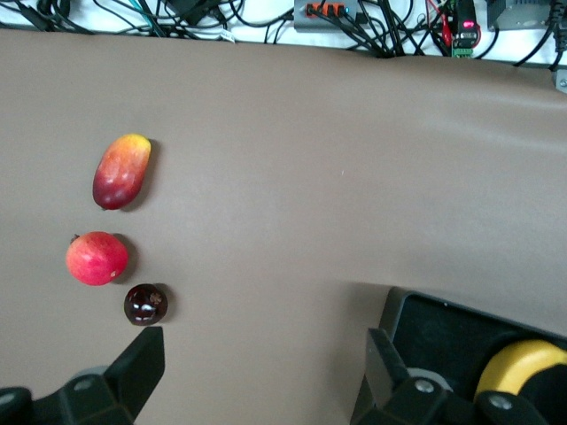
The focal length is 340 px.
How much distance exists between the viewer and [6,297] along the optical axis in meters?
0.551

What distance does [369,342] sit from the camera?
14.3 cm

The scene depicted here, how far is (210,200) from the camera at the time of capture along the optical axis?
1.744 ft

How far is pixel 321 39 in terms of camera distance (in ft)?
1.766

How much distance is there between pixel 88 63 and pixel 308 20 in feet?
1.195

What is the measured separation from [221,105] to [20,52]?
0.356 meters

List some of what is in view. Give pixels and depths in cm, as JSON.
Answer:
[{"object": "dark plum", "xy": [143, 304], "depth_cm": 48.2}]

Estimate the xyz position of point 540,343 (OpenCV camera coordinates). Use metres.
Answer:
(0.342, 0.171, 0.458)

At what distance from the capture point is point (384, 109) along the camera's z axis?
51.7 cm

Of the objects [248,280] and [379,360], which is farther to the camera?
[248,280]

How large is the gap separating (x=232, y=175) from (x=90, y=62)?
305mm

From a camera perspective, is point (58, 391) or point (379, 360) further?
point (379, 360)

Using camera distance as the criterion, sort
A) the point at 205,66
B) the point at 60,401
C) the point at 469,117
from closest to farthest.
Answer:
the point at 60,401, the point at 469,117, the point at 205,66

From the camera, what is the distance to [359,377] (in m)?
0.503

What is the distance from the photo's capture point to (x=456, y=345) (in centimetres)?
49.3

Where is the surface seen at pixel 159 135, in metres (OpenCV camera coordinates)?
(-0.202, -0.129, 0.543)

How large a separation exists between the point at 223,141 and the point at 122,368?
1.487 feet

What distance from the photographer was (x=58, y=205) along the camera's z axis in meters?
0.551
